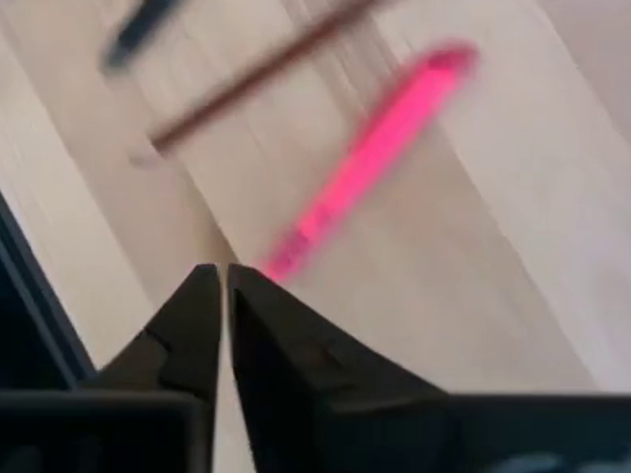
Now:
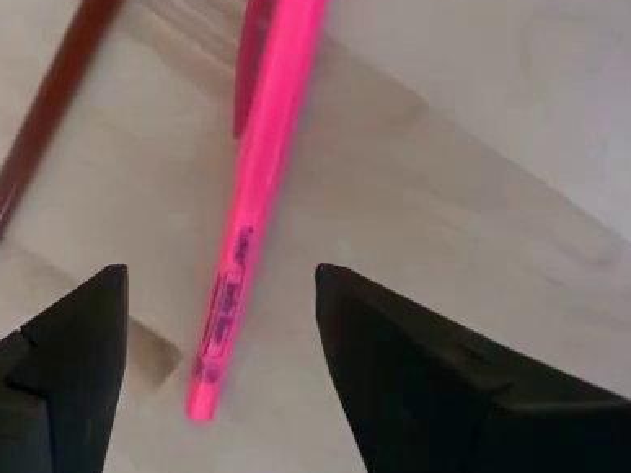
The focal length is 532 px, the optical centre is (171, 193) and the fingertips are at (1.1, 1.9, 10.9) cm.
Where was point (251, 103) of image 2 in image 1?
[366, 139]
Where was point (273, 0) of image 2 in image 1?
[411, 81]
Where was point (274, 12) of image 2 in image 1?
[406, 92]
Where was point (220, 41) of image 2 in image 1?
[366, 91]
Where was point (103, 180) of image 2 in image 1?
[253, 143]
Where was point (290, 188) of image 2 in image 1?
[368, 200]
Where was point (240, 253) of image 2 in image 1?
[321, 221]
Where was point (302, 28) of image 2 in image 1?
[420, 110]
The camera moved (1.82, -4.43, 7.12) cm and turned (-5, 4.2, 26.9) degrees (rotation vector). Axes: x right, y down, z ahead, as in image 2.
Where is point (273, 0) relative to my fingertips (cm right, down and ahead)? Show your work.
In image 1: (411, 81)
Lens distortion: small
Without the rotation = (411, 81) rotated by (5, -4.2, -26.9) degrees = (287, -52)
Parallax in y = -52 − 0 = -52 px
Pixels from centre = -52 − 193 = -245 px
Depth = (focal length × move down − pixels from centre × move ahead) ÷ parallax = (532 × (-4.43) − (-245) × 7.12) ÷ (-52) = (-2356.76 − (-1744.4)) ÷ (-52) = -612.36 ÷ (-52) = 11.8 cm
Right of the camera = (x − centre x) × depth ÷ focal length = (273 − 171) × 11.8 ÷ 532 = 2.3 cm
Down from the camera = (y − centre y) × depth ÷ focal length = (0 − 193) × 11.8 ÷ 532 = -4.3 cm
From the fingertips = (right, down, depth) − fingertips = (2.3, -4.3, 11.8) − (1.1, 1.9, 10.9) = (1.2, -6.2, 0.9) cm
Would the fingertips close on that exact spot? no
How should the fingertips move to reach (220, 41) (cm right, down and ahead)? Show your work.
In image 1: (366, 91)
Lens distortion: small
Without the rotation = (366, 91) rotated by (5, -4.2, -26.9) degrees = (251, -23)
Parallax in y = -23 − 41 = -64 px
Pixels from centre = -23 − 193 = -216 px
Depth = (focal length × move down − pixels from centre × move ahead) ÷ parallax = (532 × (-4.43) − (-216) × 7.12) ÷ (-64) = (-2356.76 − (-1537.92)) ÷ (-64) = -818.84 ÷ (-64) = 12.8 cm
Right of the camera = (x − centre x) × depth ÷ focal length = (220 − 171) × 12.8 ÷ 532 = 1.2 cm
Down from the camera = (y − centre y) × depth ÷ focal length = (41 − 193) × 12.8 ÷ 532 = -3.7 cm
From the fingertips = (right, down, depth) − fingertips = (1.2, -3.7, 12.8) − (1.1, 1.9, 10.9) = (0.1, -5.6, 1.9) cm
Would the fingertips close on that exact spot? no
